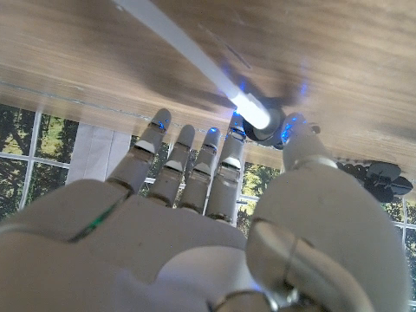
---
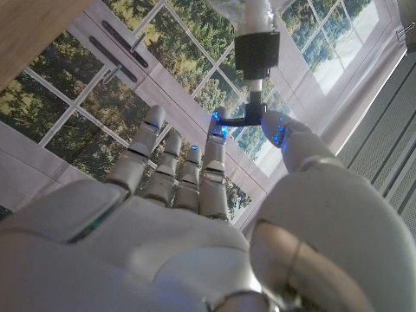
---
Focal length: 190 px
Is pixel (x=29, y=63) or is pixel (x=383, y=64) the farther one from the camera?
pixel (x=383, y=64)

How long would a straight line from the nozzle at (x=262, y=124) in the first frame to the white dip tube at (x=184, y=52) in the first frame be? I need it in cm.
6.2

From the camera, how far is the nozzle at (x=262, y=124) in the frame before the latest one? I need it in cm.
12.8

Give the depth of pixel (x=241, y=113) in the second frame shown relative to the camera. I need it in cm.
64.3

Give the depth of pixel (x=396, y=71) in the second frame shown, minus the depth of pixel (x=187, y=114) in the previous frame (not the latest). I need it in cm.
139.8

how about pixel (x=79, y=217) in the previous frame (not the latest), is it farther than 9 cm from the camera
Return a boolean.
False

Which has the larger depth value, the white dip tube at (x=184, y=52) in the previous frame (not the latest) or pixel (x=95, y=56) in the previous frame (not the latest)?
pixel (x=95, y=56) in the previous frame (not the latest)

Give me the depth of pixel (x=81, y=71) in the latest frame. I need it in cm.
47.8

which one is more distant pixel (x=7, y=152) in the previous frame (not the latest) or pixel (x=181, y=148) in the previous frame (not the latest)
pixel (x=7, y=152) in the previous frame (not the latest)

